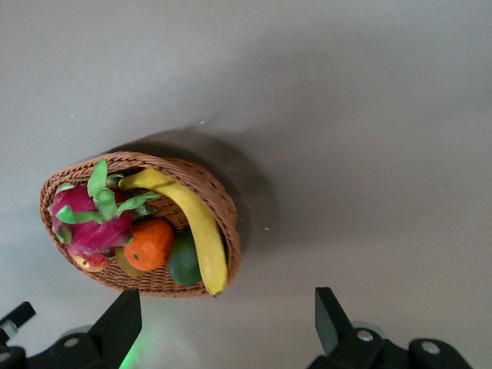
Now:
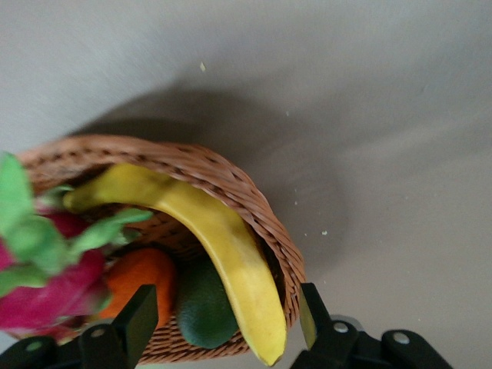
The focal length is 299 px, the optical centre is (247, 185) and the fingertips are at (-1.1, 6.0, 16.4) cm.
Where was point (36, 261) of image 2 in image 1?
[102, 210]
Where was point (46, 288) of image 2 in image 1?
[102, 226]
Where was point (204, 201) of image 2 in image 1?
[190, 195]
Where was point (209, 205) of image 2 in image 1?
[193, 198]
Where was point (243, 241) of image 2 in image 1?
[209, 221]
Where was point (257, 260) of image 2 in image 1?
[215, 233]
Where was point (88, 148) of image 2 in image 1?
[135, 158]
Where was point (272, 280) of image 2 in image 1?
[222, 247]
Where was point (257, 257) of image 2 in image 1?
[215, 231]
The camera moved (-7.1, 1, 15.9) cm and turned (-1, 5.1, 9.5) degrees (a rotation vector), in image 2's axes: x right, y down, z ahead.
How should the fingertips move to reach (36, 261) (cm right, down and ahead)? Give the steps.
Same point in image 1: (102, 210)
Lens distortion: small
With the camera's turn undone = (102, 210) rotated by (1, -5.1, -9.5) degrees = (74, 233)
Disparity in x = 74 - 36 = 38 px
Pixels from centre = 74 - 247 = -173 px
Depth = (focal length * move right - pixels from centre * move ahead) / disparity = (299 * (-7.1) - (-173) * 15.9) / 38 = (-2122.9 - (-2750.7)) / 38 = 627.8 / 38 = 16.5 cm
Right of the camera ≈ -11.8 cm
Down from the camera ≈ 4.3 cm
From the fingertips = (right, down, depth) - fingertips = (-11.8, 4.3, 16.5) - (-1.1, 6.0, 16.4) = (-10.7, -1.7, 0.1) cm
Would the fingertips close on that exact spot? no
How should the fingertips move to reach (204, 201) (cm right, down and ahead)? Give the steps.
Same point in image 1: (190, 195)
Lens distortion: small
With the camera's turn undone = (190, 195) rotated by (1, -5.1, -9.5) degrees = (164, 202)
Disparity in x = 164 - 204 = -40 px
Pixels from centre = 164 - 247 = -83 px
Depth = (focal length * move right - pixels from centre * move ahead) / disparity = (299 * (-7.1) - (-83) * 15.9) / (-40) = (-2122.9 - (-1319.7)) / (-40) = -803.2 / (-40) = 20.1 cm
Right of the camera = (x - centre x) * depth / focal length = (204 - 247) * 20.1 / 299 = -2.9 cm
Down from the camera = (y - centre y) * depth / focal length = (201 - 185) * 20.1 / 299 = 1.1 cm
From the fingertips = (right, down, depth) - fingertips = (-2.9, 1.1, 20.1) - (-1.1, 6.0, 16.4) = (-1.8, -4.9, 3.7) cm
Would the fingertips close on that exact spot? no
